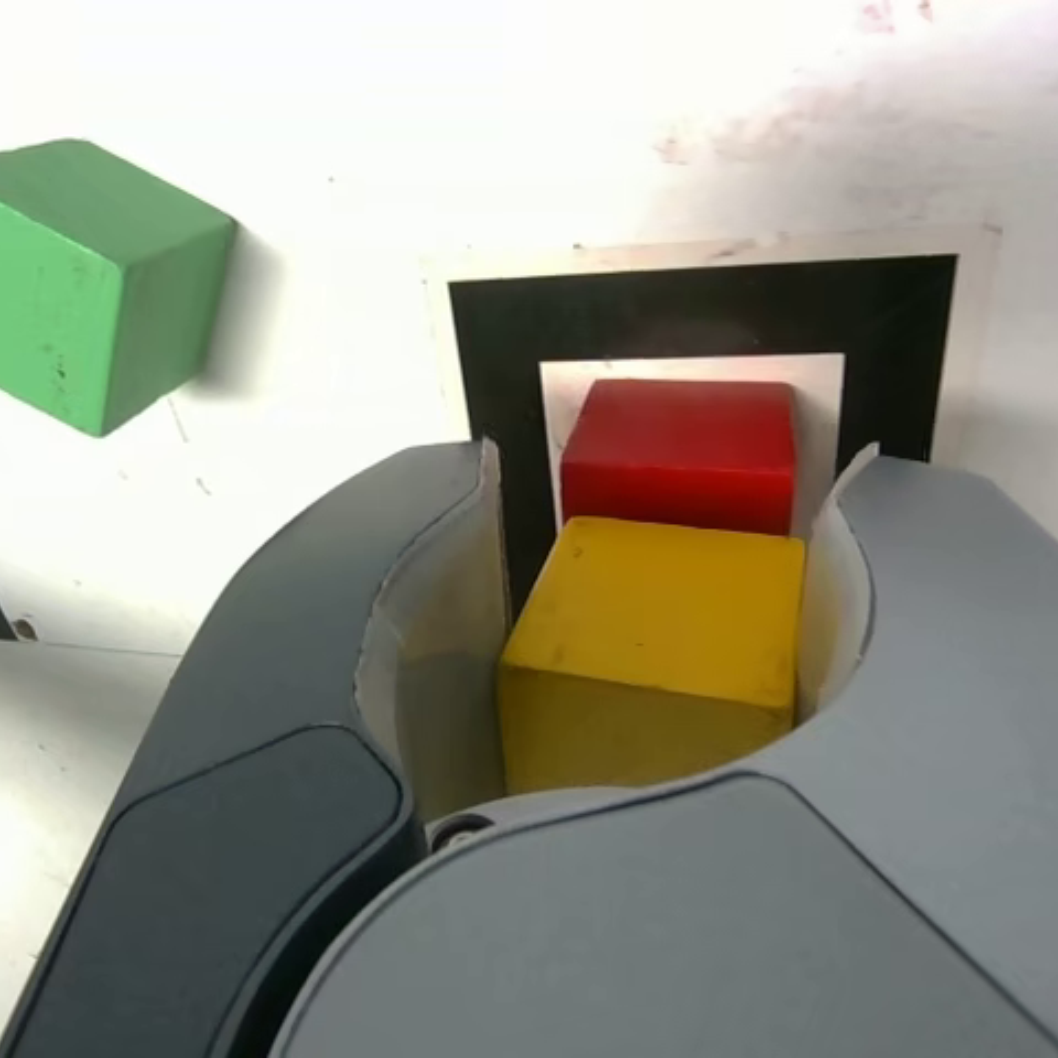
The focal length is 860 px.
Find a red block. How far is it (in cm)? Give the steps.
Pixel: (682, 452)
Edges: (567, 443), (793, 460)
Apparent size = sqrt((793 - 567)**2 + (460 - 443)**2) = 227 px
Actual size ~ 3.9 cm
Distance = focal length * actual size / apparent size = 860 * 3.9 / 227 = 14.8 cm
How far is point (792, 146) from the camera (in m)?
0.152
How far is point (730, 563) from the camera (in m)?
0.132
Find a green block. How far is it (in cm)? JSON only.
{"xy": [78, 265], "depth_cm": 15.8}
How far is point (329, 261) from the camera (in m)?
0.186
